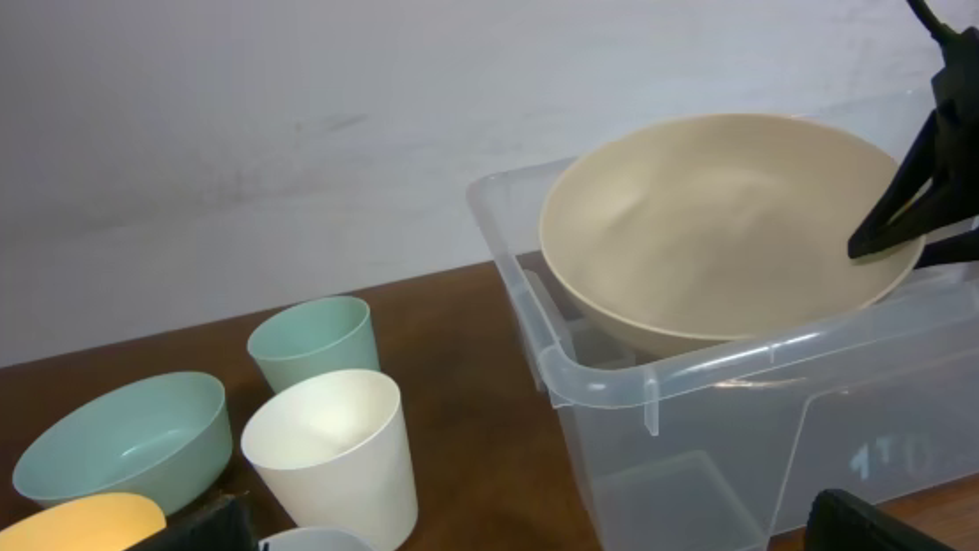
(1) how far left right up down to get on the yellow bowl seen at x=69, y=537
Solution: left by 0.25 m; down by 0.17 m
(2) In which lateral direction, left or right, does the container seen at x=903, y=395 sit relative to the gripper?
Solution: right
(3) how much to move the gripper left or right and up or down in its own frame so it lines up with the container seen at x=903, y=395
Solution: right by 0.15 m; down by 0.06 m
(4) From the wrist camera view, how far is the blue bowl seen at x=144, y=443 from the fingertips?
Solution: about 0.43 m
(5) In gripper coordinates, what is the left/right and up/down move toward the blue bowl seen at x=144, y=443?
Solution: left by 0.29 m; down by 0.19 m
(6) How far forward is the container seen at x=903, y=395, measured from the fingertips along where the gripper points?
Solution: about 0.13 m
